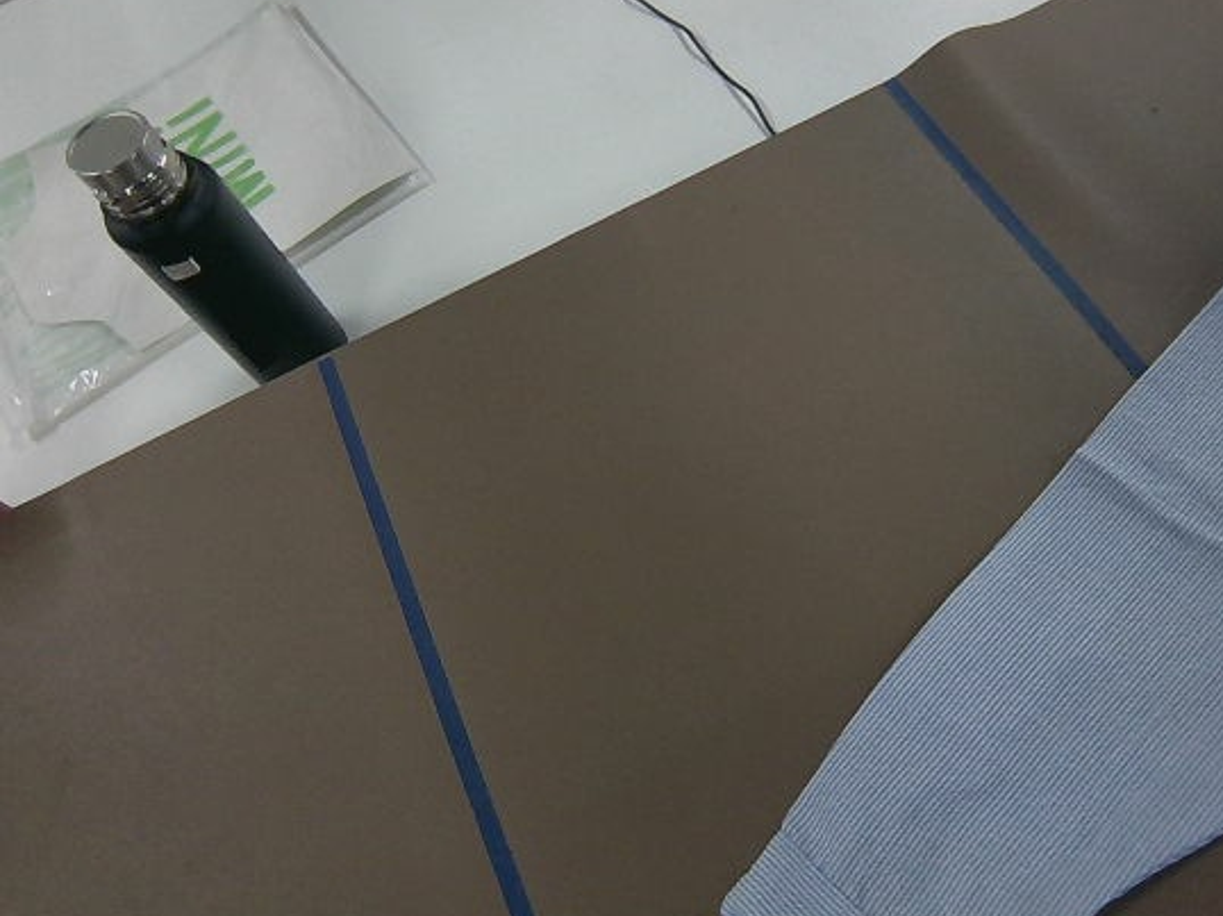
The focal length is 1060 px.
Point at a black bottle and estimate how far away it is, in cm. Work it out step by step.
Location: (169, 207)
Edges: (161, 286), (242, 206)
Size in the image = √((242 − 161)² + (286 − 206)²) = 114 px
True size ≈ 6.6 cm
Depth = focal length × true size / size in the image = 1060 × 6.6 / 114 = 61.4 cm
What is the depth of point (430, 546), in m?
0.58
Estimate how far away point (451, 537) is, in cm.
57.9
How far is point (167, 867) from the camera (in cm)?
51.4
